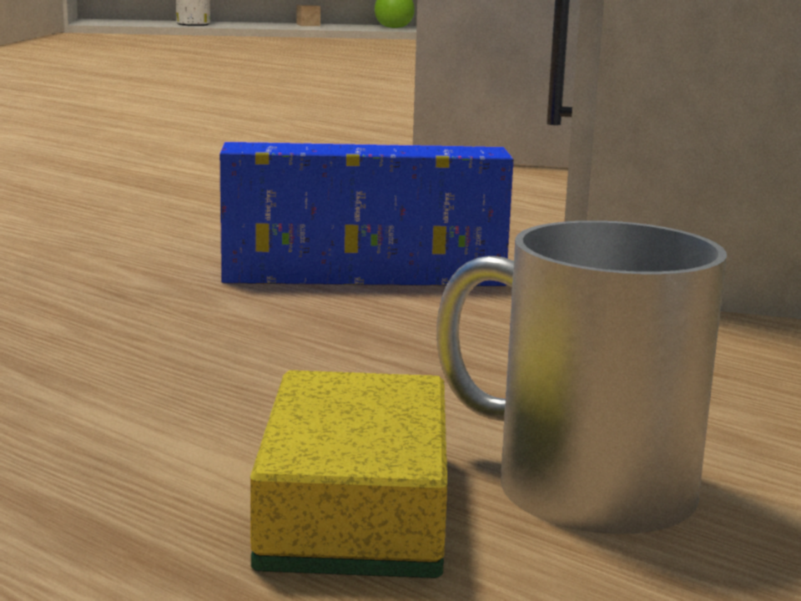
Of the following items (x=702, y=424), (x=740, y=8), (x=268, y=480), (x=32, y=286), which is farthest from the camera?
(x=32, y=286)

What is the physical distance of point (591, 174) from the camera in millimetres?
738

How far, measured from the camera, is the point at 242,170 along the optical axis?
745mm

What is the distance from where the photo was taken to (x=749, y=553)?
0.45m

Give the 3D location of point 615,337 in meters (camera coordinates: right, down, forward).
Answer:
(0.078, 0.014, 0.441)

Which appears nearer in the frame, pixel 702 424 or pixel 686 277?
pixel 686 277

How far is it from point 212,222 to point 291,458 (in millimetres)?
511

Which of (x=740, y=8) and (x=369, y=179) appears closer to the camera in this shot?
(x=740, y=8)

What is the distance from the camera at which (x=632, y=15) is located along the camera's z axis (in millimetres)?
706

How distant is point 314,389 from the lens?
1.627ft

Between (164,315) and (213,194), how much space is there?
326 mm

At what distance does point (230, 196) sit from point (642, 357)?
371mm

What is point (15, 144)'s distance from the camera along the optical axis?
119.7 cm

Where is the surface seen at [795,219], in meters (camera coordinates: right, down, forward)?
(0.233, -0.048, 0.717)

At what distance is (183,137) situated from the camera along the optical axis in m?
1.27

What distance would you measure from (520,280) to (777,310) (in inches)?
12.80

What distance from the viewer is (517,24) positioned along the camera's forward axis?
1.13 m
